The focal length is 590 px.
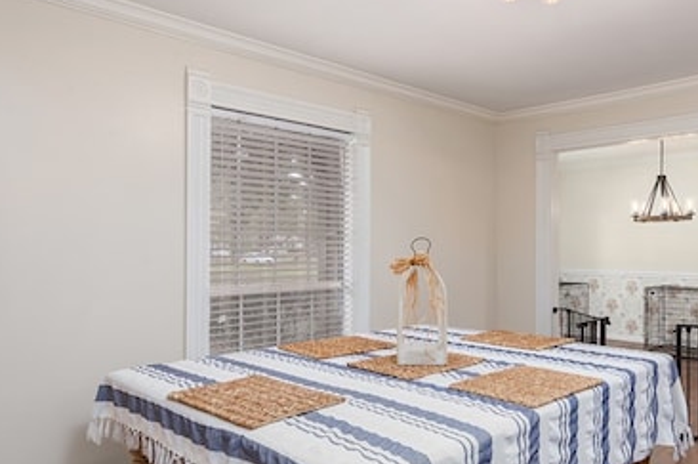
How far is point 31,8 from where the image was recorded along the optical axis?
104 inches

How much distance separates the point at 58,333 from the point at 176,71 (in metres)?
1.37

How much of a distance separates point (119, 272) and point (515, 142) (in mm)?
3264

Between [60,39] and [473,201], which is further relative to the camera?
[473,201]

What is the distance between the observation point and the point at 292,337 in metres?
3.58

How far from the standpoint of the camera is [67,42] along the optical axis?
9.01ft

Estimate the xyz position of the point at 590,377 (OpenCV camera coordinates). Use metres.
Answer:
(0.84, 0.51, 1.97)

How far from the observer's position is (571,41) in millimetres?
3114

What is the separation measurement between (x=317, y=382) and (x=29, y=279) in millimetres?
1420

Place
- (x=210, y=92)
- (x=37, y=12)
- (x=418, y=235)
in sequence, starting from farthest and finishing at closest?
(x=418, y=235)
(x=210, y=92)
(x=37, y=12)

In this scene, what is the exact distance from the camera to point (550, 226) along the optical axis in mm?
4557

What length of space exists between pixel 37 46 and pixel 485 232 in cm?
337

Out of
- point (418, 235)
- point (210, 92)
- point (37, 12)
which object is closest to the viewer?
point (37, 12)

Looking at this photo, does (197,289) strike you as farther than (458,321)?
No

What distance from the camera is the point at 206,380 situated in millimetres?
2039

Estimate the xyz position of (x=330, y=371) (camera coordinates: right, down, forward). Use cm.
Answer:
(-6, 51, 216)

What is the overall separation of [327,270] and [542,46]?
72.5 inches

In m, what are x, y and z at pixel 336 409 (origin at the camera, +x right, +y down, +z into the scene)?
(-0.03, 0.50, 1.66)

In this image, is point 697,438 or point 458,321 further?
point 458,321

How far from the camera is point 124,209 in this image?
114 inches

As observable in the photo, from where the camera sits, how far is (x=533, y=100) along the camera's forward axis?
441 cm

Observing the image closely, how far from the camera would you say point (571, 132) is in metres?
4.41

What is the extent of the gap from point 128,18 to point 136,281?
4.07 feet
